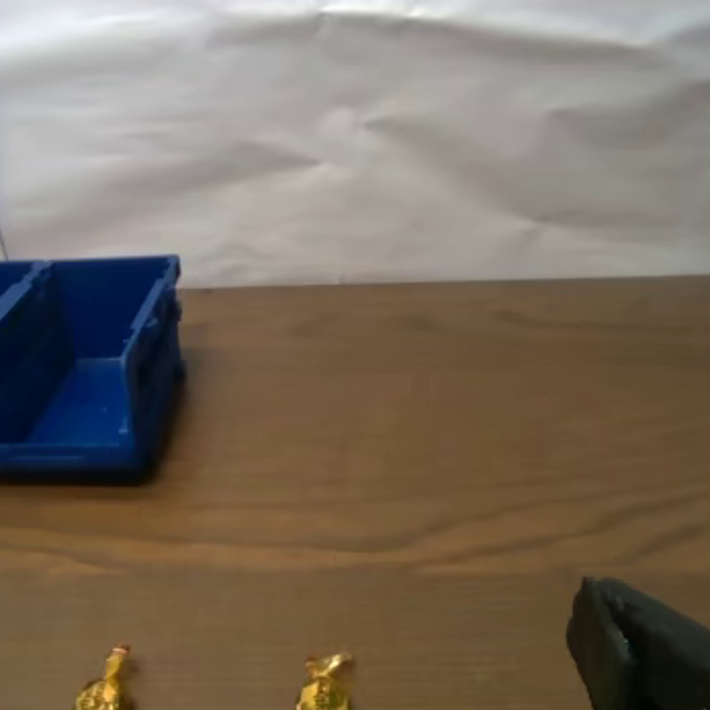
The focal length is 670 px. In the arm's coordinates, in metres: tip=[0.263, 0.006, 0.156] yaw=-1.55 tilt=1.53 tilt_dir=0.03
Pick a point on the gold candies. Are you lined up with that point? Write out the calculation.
Gold candies: pixel (101, 694)
Where the gripper would land if lowered straight down: below the picture
Error right in the picture ≈ -0.075 m
Error up in the picture ≈ 0.086 m
Picture right, in the arm's axes = (cos(yaw), sin(yaw)) = (cos(-1.55), sin(-1.55)) = (0.021, -1.000)
Picture up, in the arm's axes = (-sin(yaw), cos(yaw)) = (1.000, 0.021)
Move = error right · picture right + error up · picture up = -0.075 · (0.021, -1.000) + 0.086 · (1.000, 0.021) = (0.084, 0.077) m
Target = tip + move = (0.263, 0.006) + (0.084, 0.077) = (0.347, 0.083) m
Length of the move = √(0.084² + 0.077²) = 0.114 m
Lined up (within 0.02 m)? 0.114 ≥ 0.02, so no
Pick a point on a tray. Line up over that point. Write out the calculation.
Tray: pixel (76, 418)
Where the gripper would land if lowered straight down: below the picture
Error right in the picture ≈ -0.141 m
Error up in the picture ≈ 0.290 m
Picture right, in the arm's axes = (cos(yaw), sin(yaw)) = (cos(-1.55), sin(-1.55)) = (0.021, -1.000)
Picture up, in the arm's axes = (-sin(yaw), cos(yaw)) = (1.000, 0.021)
Move = error right · picture right + error up · picture up = -0.141 · (0.021, -1.000) + 0.290 · (1.000, 0.021) = (0.287, 0.147) m
Target = tip + move = (0.263, 0.006) + (0.287, 0.147) = (0.550, 0.153) m
Length of the move = √(0.287² + 0.147²) = 0.322 m
Already lined up (within 0.02 m)? 0.322 ≥ 0.02, so no
